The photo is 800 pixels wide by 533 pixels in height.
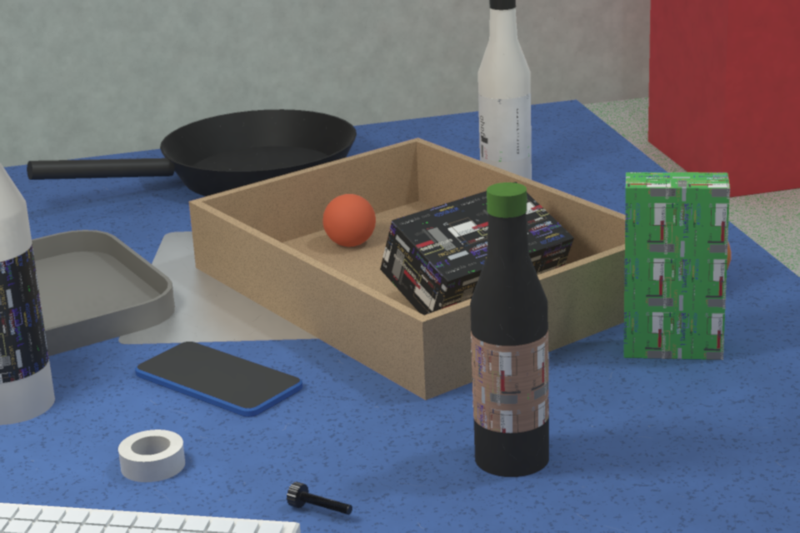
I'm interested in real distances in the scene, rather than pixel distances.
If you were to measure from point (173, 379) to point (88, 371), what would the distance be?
9.3 cm

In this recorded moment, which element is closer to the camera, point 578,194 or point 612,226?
point 612,226

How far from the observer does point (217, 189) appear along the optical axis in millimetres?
1842

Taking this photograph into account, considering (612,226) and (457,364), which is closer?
(457,364)

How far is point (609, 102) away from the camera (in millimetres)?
5113

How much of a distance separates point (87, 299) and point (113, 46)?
3233 millimetres

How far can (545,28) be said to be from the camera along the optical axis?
196.22 inches

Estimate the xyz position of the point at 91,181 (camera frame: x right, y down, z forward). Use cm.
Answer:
(-38.0, -10.4, 193.3)

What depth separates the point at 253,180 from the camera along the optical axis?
5.965 ft

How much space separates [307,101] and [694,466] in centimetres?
375.7

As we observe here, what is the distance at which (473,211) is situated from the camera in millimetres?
1530

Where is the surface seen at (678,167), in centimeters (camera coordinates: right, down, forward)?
(80.0, -28.4, 450.8)

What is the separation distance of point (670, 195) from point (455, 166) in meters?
0.42

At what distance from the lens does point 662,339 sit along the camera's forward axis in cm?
140.9

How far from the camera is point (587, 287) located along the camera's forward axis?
56.95 inches

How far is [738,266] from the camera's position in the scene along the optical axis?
160.2cm

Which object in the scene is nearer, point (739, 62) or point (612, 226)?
point (612, 226)
